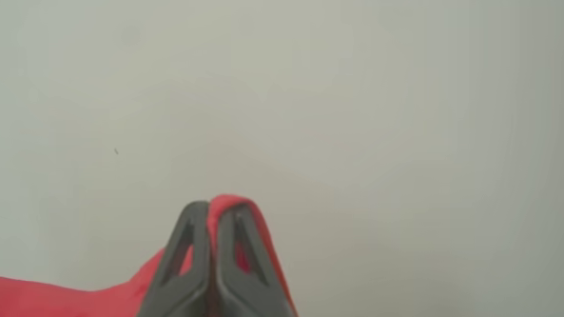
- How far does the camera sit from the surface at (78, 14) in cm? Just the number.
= 54.3
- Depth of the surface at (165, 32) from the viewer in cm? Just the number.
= 52.6
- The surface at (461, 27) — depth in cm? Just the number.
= 46.5
